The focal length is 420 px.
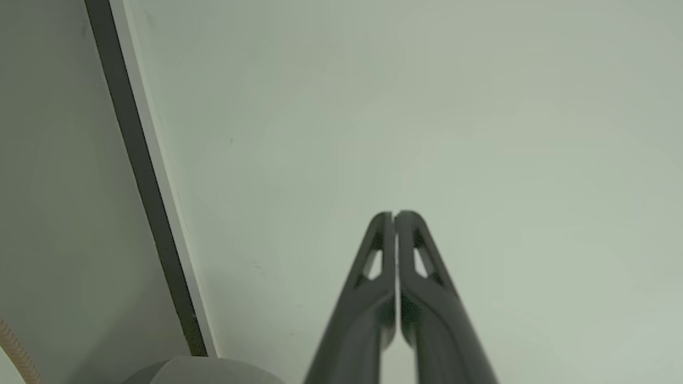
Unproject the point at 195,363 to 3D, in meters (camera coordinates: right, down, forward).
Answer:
(-0.264, 0.312, 0.779)

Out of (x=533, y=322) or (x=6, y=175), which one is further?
(x=533, y=322)

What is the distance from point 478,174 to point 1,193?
0.705 metres

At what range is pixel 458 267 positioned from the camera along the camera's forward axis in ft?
2.710

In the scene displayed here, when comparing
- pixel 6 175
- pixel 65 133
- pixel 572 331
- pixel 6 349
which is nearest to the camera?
pixel 6 349

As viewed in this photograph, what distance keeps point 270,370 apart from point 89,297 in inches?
18.81

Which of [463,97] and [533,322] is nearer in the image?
[463,97]

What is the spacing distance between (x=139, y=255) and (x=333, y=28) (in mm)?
569

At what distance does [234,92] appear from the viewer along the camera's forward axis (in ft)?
2.375

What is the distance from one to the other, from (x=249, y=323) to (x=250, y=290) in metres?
0.098

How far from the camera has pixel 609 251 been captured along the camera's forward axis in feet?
2.519

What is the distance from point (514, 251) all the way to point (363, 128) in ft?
1.284

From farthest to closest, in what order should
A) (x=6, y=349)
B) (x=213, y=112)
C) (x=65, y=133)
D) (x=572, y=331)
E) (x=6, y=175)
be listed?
1. (x=572, y=331)
2. (x=213, y=112)
3. (x=65, y=133)
4. (x=6, y=175)
5. (x=6, y=349)

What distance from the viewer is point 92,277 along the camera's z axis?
28.39 inches

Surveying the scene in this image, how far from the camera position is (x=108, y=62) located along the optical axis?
0.722m

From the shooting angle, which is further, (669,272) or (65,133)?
(669,272)

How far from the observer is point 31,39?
592 millimetres

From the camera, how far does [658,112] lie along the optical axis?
2.096ft

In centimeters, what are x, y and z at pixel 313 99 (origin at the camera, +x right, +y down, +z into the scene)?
(-4.4, -15.7, 71.1)

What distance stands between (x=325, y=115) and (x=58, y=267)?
468 millimetres

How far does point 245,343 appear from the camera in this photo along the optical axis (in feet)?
3.273

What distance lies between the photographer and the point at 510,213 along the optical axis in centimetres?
76.0

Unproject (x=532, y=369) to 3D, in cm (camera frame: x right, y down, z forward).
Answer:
(45.1, 42.0, 92.7)
